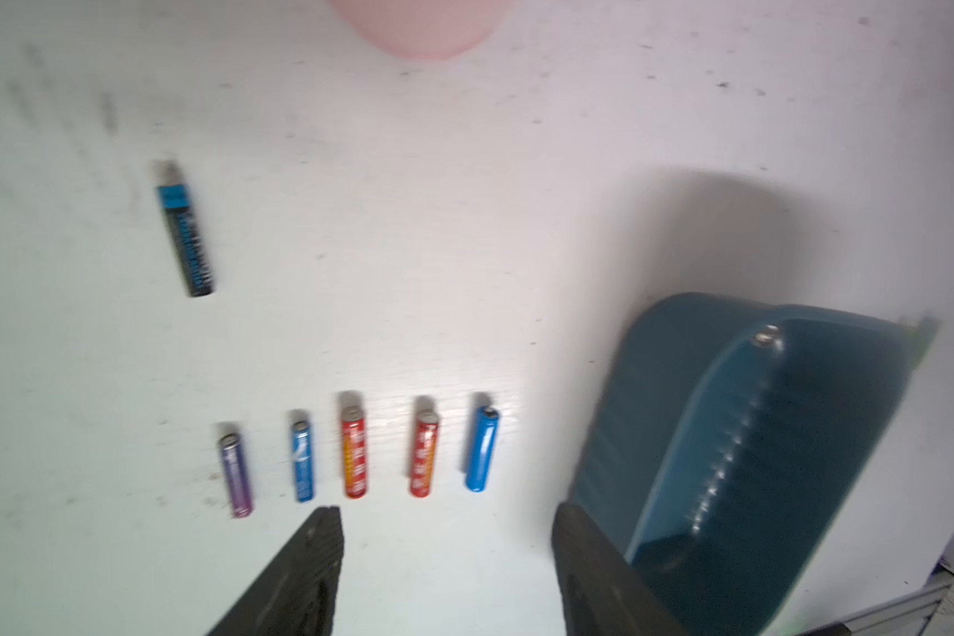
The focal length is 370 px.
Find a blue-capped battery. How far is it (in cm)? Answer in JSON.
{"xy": [481, 449], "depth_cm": 21.6}
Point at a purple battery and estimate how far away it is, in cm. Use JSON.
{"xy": [233, 461], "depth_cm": 18.3}
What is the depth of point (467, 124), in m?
0.171
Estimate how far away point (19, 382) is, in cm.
15.7
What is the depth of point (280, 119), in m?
0.152
